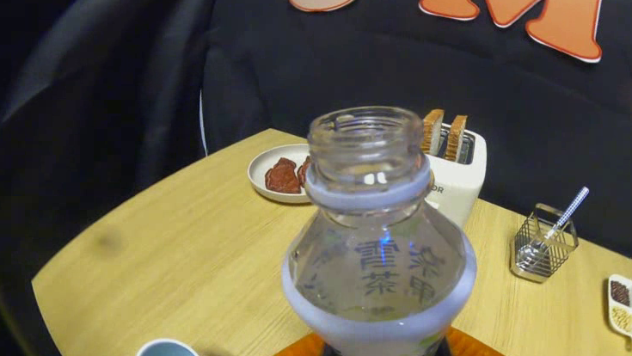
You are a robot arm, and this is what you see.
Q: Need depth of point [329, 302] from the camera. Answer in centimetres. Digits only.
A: 7.4
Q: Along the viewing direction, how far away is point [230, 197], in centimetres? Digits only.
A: 51.3
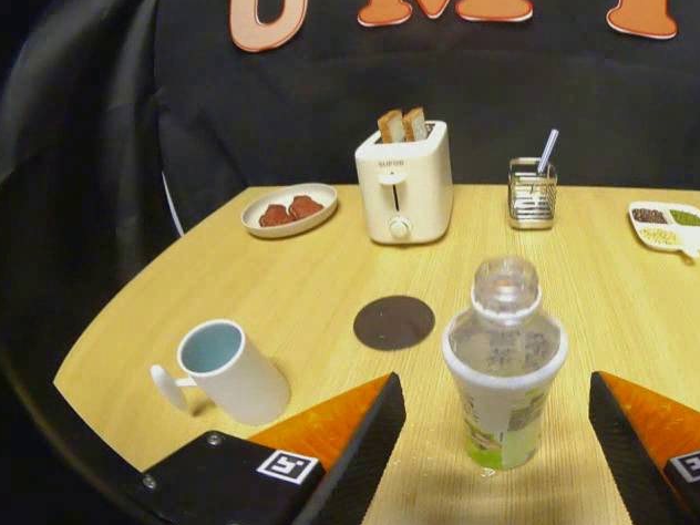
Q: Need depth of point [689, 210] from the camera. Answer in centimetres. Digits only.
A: 38.6
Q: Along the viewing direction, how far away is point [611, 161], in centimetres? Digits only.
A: 53.6
